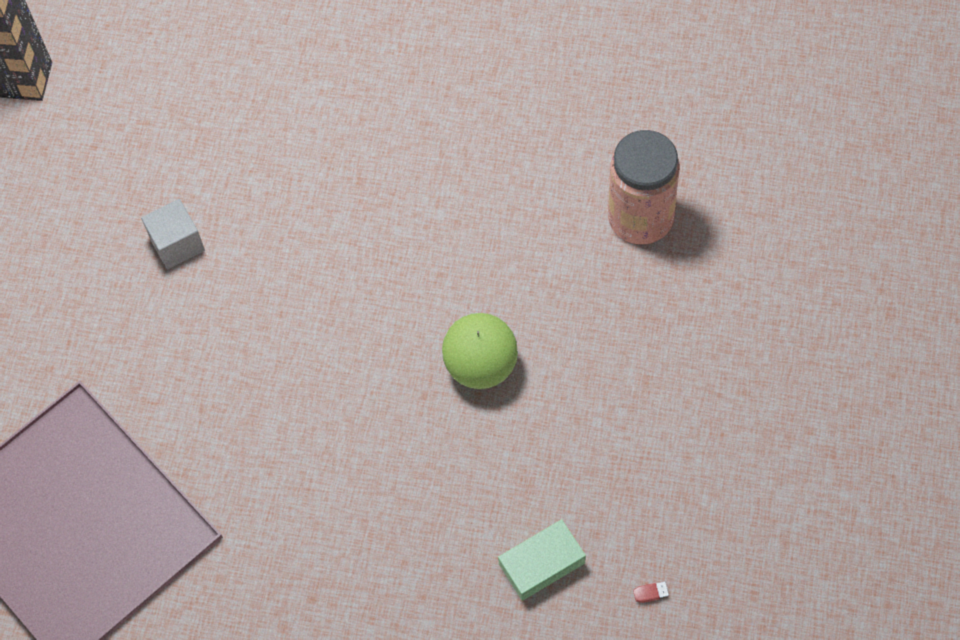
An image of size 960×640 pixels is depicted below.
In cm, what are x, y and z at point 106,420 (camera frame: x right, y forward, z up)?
(-39.5, 195.1, -10.6)

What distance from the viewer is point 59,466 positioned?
6.334ft

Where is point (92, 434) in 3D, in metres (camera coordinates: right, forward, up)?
(-0.409, 1.945, -0.121)

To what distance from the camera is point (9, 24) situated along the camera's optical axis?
1.999m

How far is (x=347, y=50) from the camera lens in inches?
84.48

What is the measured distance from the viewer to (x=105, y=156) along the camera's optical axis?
209.6 centimetres

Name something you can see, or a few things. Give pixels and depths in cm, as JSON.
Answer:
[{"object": "block", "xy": [542, 559], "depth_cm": 184.5}, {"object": "cube", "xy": [173, 233], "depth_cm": 199.6}]

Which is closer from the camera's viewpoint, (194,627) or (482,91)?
(194,627)

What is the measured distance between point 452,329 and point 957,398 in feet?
1.750

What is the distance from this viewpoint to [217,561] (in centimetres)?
188.3

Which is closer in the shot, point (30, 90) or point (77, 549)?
point (77, 549)

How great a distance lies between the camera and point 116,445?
76.32 inches

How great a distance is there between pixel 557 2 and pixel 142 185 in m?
0.528

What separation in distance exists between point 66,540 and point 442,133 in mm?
614

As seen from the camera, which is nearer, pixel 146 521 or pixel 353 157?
pixel 146 521

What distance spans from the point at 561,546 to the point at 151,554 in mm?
419

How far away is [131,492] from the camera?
1915 millimetres

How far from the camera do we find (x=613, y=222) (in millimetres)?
2008
